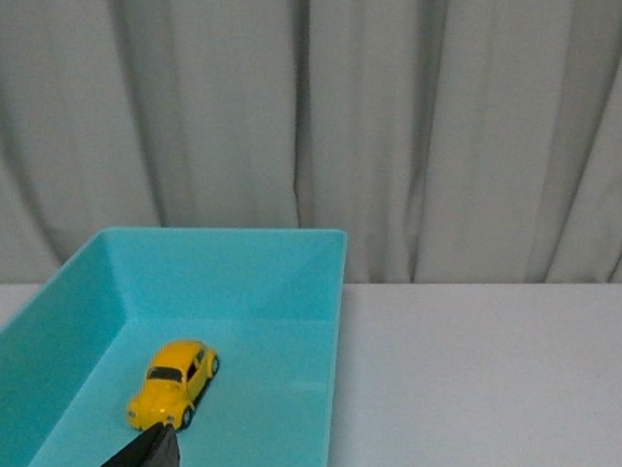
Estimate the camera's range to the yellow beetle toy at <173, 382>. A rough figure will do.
44 cm
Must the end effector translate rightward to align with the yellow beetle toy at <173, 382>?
nope
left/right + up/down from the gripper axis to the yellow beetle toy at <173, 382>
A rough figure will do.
left by 14 cm / down by 20 cm
